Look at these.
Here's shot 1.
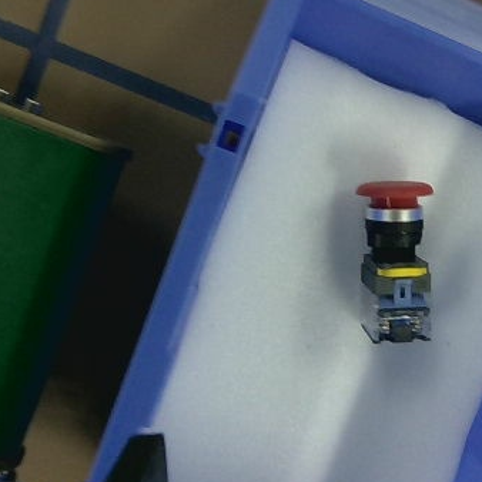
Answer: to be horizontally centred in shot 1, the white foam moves left.
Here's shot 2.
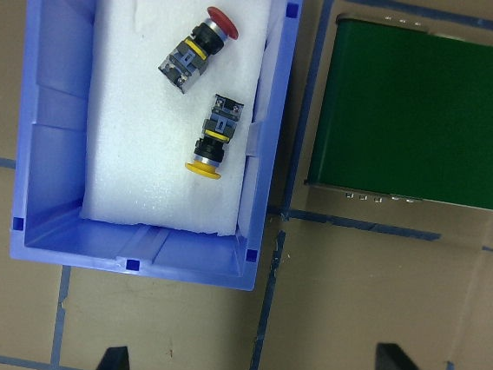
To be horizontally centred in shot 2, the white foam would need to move right.
